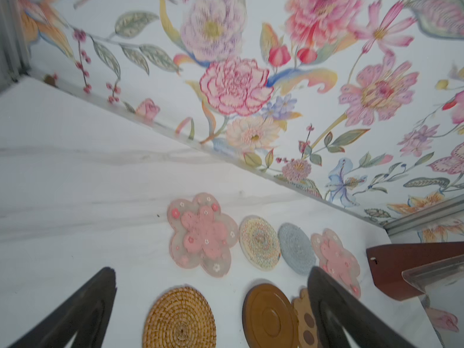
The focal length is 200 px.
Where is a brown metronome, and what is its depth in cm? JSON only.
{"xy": [412, 268], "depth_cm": 47.4}
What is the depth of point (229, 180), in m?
0.495
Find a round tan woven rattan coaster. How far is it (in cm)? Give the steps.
Pixel: (180, 322)
Endpoints: (147, 317), (213, 317)
Span in pixels = 213 - 147 = 66 px
True span ≈ 9.9 cm
Distance from the camera = focal length × true span / span in pixels = 200 × 9.9 / 66 = 30.0 cm
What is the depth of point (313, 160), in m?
0.576
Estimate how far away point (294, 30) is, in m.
0.362
